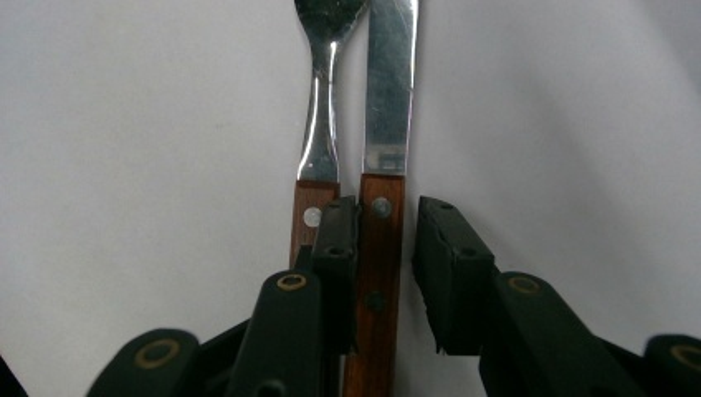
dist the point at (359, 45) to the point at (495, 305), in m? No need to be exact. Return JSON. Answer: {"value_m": 0.08}
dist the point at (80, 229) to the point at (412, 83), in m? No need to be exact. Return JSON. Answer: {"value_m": 0.12}
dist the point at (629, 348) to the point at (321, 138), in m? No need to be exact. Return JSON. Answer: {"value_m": 0.11}
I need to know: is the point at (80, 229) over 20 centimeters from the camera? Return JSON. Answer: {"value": false}
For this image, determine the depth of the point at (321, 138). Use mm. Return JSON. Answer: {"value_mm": 108}
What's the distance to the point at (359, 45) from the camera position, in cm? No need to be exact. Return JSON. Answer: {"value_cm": 11}
